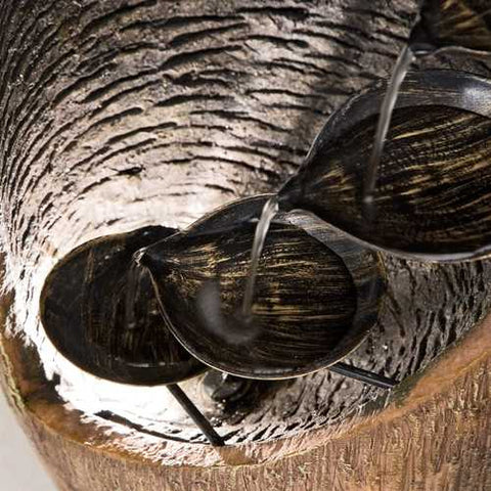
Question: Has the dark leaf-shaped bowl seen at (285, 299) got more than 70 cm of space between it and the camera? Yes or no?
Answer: Yes.

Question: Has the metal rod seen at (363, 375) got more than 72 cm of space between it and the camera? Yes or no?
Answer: Yes.

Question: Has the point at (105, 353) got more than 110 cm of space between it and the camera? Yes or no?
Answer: Yes.

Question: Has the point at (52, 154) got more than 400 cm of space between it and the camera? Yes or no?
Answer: No.

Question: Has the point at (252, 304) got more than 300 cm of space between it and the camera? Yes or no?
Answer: No.

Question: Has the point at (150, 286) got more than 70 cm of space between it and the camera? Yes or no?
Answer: Yes.

